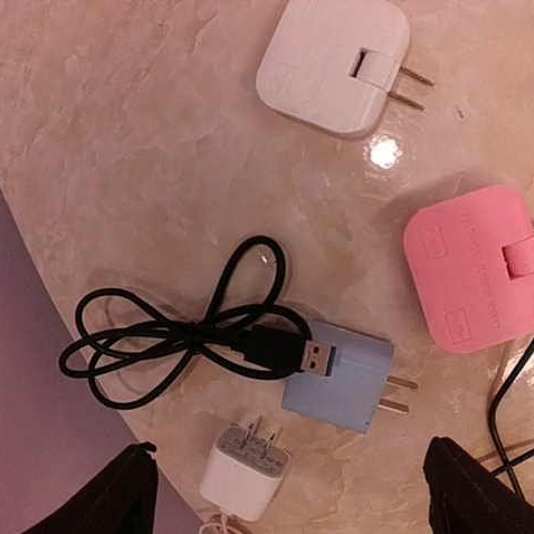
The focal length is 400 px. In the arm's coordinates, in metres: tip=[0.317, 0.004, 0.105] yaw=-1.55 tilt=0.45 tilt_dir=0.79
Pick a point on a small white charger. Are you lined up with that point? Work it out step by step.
Small white charger: pixel (247, 469)
Going straight down, the gripper lands at: (341, 366)
Gap right in the image ≈ -0.048 m
Gap up in the image ≈ -0.066 m
Image right, in the arm's axes = (cos(yaw), sin(yaw)) = (cos(-1.55), sin(-1.55)) = (0.021, -1.000)
Image up, in the arm's axes = (-sin(yaw), cos(yaw)) = (1.000, 0.021)
Move = gap right × image right + gap up × image up = -0.048 × (0.021, -1.000) + (-0.066) × (1.000, 0.021) = (-0.067, 0.047) m
New position = tip + move = (0.317, 0.004) + (-0.067, 0.047) = (0.250, 0.051) m
Length of the move = √((-0.067)² + 0.047²) = 0.082 m
Lined up (within 0.02 m)? 0.082 ≥ 0.02, so no
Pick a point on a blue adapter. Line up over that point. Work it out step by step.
Blue adapter: pixel (355, 391)
Going straight down, the gripper lands at: (341, 366)
Gap right in the image ≈ 0.007 m
Gap up in the image ≈ -0.011 m
Image right, in the arm's axes = (cos(yaw), sin(yaw)) = (cos(-1.55), sin(-1.55)) = (0.021, -1.000)
Image up, in the arm's axes = (-sin(yaw), cos(yaw)) = (1.000, 0.021)
Move = gap right × image right + gap up × image up = 0.007 × (0.021, -1.000) + (-0.011) × (1.000, 0.021) = (-0.011, -0.007) m
New position = tip + move = (0.317, 0.004) + (-0.011, -0.007) = (0.306, -0.003) m
Length of the move = √((-0.011)² + (-0.007)²) = 0.013 m
Lined up before moving (within 0.02 m)? 0.013 < 0.02, so yes
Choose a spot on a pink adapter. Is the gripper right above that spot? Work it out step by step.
Pink adapter: pixel (475, 268)
Going straight down, the gripper lands at: (341, 366)
Gap right in the image ≈ 0.054 m
Gap up in the image ≈ 0.041 m
Image right, in the arm's axes = (cos(yaw), sin(yaw)) = (cos(-1.55), sin(-1.55)) = (0.021, -1.000)
Image up, in the arm's axes = (-sin(yaw), cos(yaw)) = (1.000, 0.021)
Move = gap right × image right + gap up × image up = 0.054 × (0.021, -1.000) + 0.041 × (1.000, 0.021) = (0.042, -0.053) m
New position = tip + move = (0.317, 0.004) + (0.042, -0.053) = (0.359, -0.049) m
Length of the move = √(0.042² + (-0.053)²) = 0.068 m
Lined up (within 0.02 m)? 0.068 ≥ 0.02, so no
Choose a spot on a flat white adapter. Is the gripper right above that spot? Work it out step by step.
Flat white adapter: pixel (333, 62)
Going straight down, the gripper lands at: (341, 366)
Gap right in the image ≈ -0.002 m
Gap up in the image ≈ 0.129 m
Image right, in the arm's axes = (cos(yaw), sin(yaw)) = (cos(-1.55), sin(-1.55)) = (0.021, -1.000)
Image up, in the arm's axes = (-sin(yaw), cos(yaw)) = (1.000, 0.021)
Move = gap right × image right + gap up × image up = -0.002 × (0.021, -1.000) + 0.129 × (1.000, 0.021) = (0.129, 0.005) m
New position = tip + move = (0.317, 0.004) + (0.129, 0.005) = (0.446, 0.009) m
Length of the move = √(0.129² + 0.005²) = 0.129 m
Lined up (within 0.02 m)? 0.129 ≥ 0.02, so no
